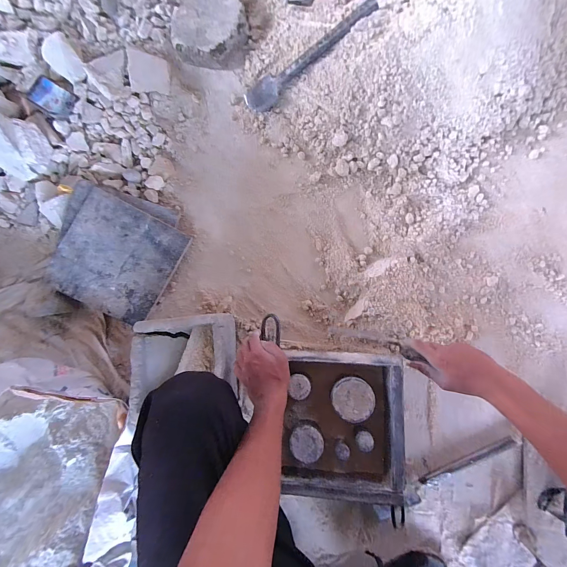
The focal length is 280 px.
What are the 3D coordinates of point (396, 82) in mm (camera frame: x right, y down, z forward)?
(230, -409, 580)

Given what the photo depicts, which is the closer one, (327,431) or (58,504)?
(327,431)

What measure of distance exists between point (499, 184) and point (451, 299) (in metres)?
0.279

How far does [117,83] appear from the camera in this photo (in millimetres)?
687

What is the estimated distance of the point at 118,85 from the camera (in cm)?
68.9

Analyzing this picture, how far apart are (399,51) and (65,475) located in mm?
1098

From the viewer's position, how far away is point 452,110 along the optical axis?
592 mm

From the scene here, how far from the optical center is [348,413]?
1.606 feet

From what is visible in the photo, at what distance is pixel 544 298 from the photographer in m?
0.590

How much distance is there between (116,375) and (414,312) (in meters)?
0.692

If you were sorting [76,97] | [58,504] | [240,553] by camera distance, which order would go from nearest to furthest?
[240,553] < [58,504] < [76,97]

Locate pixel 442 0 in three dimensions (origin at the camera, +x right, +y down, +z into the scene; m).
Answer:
(0.283, -0.503, 0.507)

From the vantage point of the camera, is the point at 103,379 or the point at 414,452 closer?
the point at 414,452

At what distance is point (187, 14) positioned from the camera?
2.331ft

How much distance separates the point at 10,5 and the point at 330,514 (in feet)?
4.548

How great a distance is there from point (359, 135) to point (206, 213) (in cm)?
39.8

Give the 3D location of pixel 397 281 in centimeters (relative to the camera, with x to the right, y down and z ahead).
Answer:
(23.7, -0.4, 59.1)

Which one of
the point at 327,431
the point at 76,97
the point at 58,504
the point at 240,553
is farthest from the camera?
the point at 76,97

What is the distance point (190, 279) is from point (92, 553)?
1.813 feet

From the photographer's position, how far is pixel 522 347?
586 mm

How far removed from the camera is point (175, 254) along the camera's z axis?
67.9cm

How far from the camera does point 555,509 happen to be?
0.519 meters
